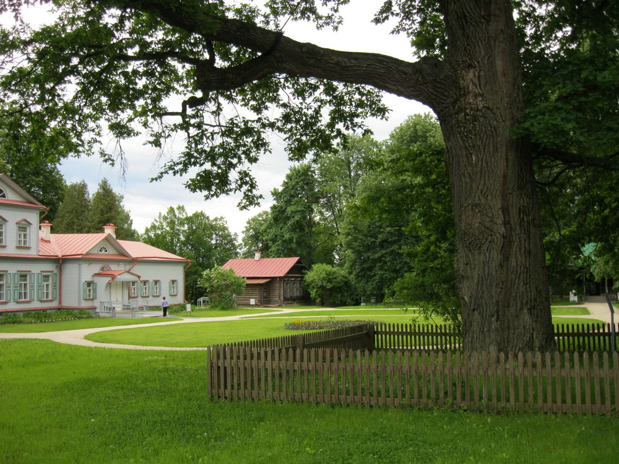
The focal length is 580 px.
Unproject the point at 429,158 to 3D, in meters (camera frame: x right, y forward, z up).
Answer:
(2.93, 14.23, 1.80)

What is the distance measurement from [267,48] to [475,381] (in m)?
6.95

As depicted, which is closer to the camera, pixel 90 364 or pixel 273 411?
pixel 273 411

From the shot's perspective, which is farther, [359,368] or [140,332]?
[140,332]

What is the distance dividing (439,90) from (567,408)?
224 inches

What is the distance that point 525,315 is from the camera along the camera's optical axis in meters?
9.91

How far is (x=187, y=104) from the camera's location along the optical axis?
12.8m

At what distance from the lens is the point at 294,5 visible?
567 inches

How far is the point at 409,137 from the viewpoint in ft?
166

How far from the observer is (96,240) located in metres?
41.6

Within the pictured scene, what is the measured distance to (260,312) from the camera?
44.3 m

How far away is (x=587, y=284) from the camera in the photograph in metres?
17.4

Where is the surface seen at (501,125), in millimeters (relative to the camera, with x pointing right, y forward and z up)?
(3366, 10227, 1859)

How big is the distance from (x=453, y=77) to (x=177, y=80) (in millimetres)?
8322

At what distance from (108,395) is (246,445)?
4.76 meters

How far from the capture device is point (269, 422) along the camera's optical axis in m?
8.26

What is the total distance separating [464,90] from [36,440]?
8.73 meters

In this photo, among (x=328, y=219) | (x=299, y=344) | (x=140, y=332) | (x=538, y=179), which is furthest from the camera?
(x=328, y=219)

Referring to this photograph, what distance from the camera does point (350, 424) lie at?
314 inches

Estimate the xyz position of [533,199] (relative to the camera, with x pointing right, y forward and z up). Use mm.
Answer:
(4009, 10461, 582)

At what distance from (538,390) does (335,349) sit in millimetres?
3121

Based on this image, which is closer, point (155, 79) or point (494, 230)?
point (494, 230)

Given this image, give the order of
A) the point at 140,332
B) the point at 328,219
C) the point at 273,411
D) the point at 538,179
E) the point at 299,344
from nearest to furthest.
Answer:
the point at 273,411
the point at 299,344
the point at 538,179
the point at 140,332
the point at 328,219
